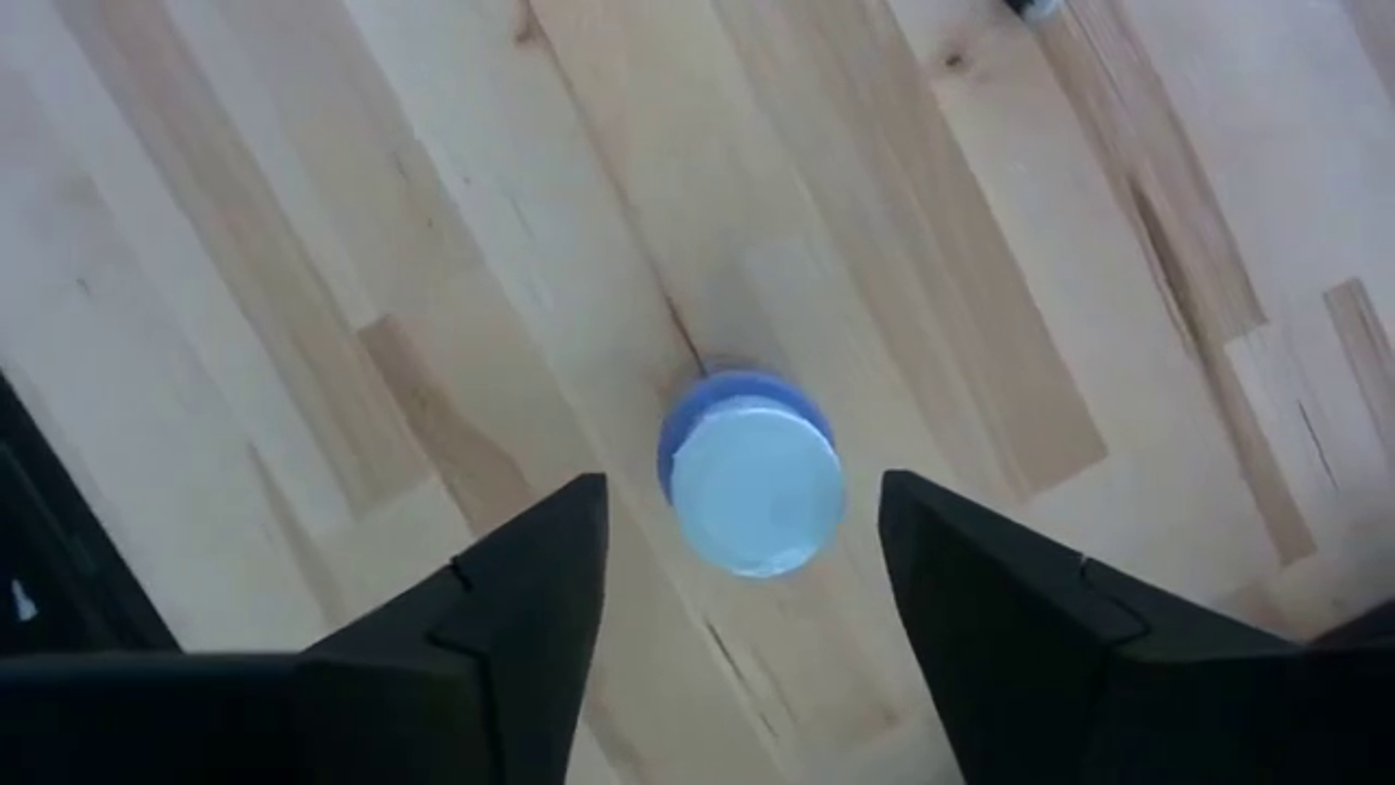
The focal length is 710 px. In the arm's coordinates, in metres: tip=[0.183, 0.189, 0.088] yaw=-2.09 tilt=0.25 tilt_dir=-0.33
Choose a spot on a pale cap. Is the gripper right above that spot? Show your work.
Pale cap: pixel (748, 485)
Spot straight below the gripper: (758, 503)
Error right in the image ≈ -0.001 m
Error up in the image ≈ 0.003 m
Image right, in the arm's axes = (cos(yaw), sin(yaw)) = (cos(-2.09), sin(-2.09)) = (-0.496, -0.868)
Image up, in the arm's axes = (-sin(yaw), cos(yaw)) = (0.868, -0.496)
Move = error right × image right + error up × image up = -0.001 × (-0.496, -0.868) + 0.003 × (0.868, -0.496) = (0.003, -0.001) m
New position = tip + move = (0.183, 0.189) + (0.003, -0.001) = (0.186, 0.188) m
Length of the move = √(0.003² + (-0.001)²) = 0.003 m
Lined up (within 0.02 m)? 0.003 < 0.02, so yes
